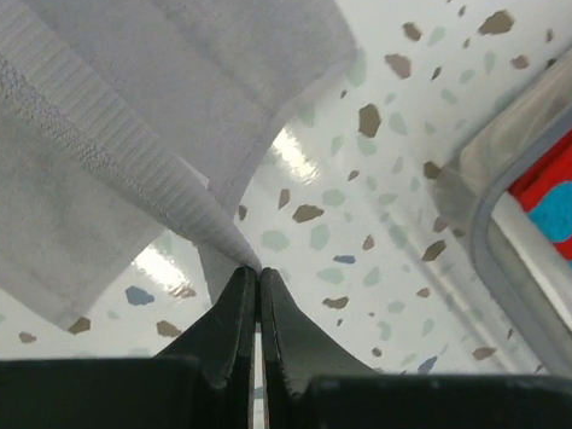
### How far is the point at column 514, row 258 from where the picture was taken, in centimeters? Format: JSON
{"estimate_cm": 37}

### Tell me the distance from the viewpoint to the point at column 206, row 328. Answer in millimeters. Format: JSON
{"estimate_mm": 94}

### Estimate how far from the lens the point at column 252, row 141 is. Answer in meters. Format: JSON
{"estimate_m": 0.29}

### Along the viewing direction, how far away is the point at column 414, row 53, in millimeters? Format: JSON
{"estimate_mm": 299}

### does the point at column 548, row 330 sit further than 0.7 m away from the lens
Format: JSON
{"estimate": false}

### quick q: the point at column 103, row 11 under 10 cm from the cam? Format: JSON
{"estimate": false}

